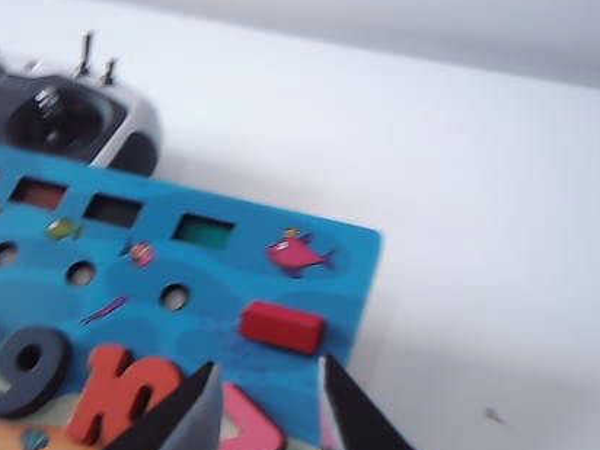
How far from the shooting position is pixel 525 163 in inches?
17.24

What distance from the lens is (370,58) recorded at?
544mm

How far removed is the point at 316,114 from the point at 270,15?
147 mm

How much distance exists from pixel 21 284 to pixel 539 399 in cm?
24.2

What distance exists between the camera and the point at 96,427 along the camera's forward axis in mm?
255

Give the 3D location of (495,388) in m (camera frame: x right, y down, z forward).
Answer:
(0.094, 0.078, 0.313)

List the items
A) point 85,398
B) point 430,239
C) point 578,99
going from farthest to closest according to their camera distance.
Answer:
1. point 578,99
2. point 430,239
3. point 85,398

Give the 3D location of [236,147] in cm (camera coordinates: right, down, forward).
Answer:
(-4.3, -5.3, 45.8)

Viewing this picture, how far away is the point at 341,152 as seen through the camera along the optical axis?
1.485 feet

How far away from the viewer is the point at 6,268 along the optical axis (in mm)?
296

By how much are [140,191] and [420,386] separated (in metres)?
0.162

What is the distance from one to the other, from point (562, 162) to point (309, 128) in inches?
6.77

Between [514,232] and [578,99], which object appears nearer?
[514,232]

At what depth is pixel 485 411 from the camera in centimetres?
30.4

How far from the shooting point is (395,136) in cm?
46.4

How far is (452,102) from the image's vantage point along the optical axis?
19.48 inches

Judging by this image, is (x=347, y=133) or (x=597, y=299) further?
(x=347, y=133)

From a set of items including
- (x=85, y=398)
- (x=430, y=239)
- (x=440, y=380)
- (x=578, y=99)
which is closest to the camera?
(x=85, y=398)

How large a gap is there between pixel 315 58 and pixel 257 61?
47 mm

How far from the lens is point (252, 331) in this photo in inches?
10.50

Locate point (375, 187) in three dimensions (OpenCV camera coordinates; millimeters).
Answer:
(48, -24, 424)

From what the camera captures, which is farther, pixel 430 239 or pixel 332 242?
pixel 430 239

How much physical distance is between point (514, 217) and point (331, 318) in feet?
0.585
